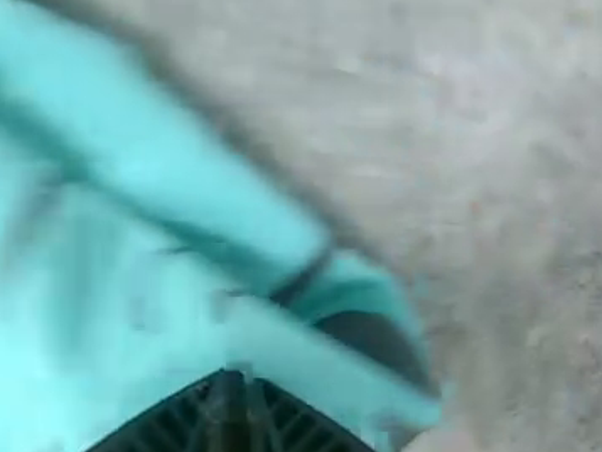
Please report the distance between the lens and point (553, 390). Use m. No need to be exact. Somewhere near 0.17 metres.
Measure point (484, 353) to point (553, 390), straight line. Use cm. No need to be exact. Around 2 centimetres.
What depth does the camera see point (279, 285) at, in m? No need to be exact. Looks like 0.14 metres.
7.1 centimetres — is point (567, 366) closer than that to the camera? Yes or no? no
